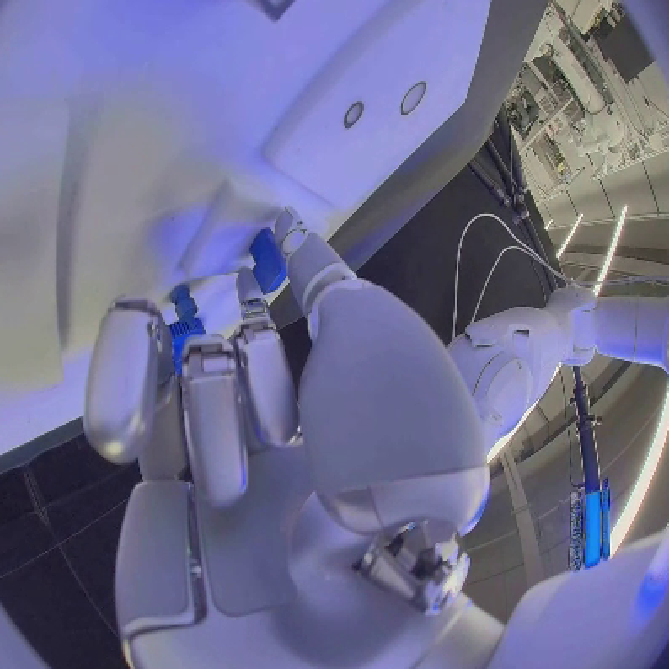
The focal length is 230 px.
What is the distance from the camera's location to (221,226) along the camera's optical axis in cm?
9.8

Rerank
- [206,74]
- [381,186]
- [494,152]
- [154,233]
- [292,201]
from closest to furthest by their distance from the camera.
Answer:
1. [206,74]
2. [154,233]
3. [292,201]
4. [381,186]
5. [494,152]

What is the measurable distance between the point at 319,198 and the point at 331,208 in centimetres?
2.6

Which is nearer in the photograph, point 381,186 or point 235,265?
point 235,265

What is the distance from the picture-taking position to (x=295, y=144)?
0.09 m

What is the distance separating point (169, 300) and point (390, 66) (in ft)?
0.53

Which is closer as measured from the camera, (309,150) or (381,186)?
(309,150)

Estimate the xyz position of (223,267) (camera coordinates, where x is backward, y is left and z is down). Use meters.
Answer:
(-0.127, 0.068, -0.033)

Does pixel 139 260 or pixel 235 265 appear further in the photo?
pixel 235 265

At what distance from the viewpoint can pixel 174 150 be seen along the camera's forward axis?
2.05 inches

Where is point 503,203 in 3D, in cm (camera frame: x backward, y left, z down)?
(-51.2, -49.0, -28.5)

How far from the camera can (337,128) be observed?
9.4 cm

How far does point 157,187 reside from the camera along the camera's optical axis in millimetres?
58

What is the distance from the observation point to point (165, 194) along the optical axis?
0.06 m

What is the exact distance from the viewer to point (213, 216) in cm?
9.1

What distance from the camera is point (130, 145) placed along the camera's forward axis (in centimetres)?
3.8

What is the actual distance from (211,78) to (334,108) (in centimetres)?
5.7

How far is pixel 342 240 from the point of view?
0.28 metres

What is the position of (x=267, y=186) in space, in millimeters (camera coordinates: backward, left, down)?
(-101, 33, -60)

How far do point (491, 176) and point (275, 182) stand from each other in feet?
2.35

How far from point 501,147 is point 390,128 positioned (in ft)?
2.27

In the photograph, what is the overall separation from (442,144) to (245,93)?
10.95 inches

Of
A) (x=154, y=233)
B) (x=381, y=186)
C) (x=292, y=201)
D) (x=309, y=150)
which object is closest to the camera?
(x=154, y=233)
